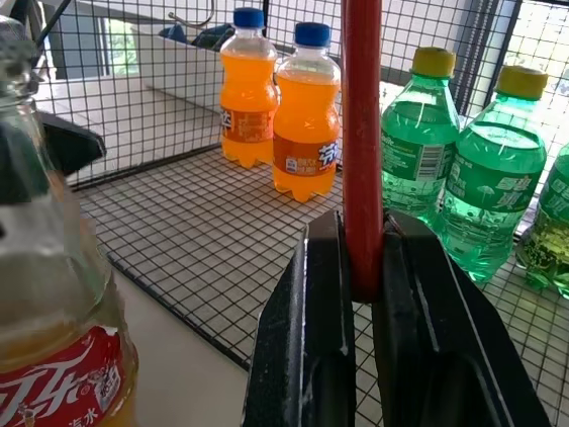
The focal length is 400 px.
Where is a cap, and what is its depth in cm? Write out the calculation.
Position in the image: (434, 62)
Edges: (413, 58), (454, 65)
Apparent size = sqrt((454 - 413)**2 + (65 - 58)**2) = 42 px
Physical size ~ 2.9 cm
Distance from the camera = focal length * physical size / apparent size = 400 * 2.9 / 42 = 27.6 cm
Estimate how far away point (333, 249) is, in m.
0.07
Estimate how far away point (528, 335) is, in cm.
26.9
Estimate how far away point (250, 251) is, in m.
0.32
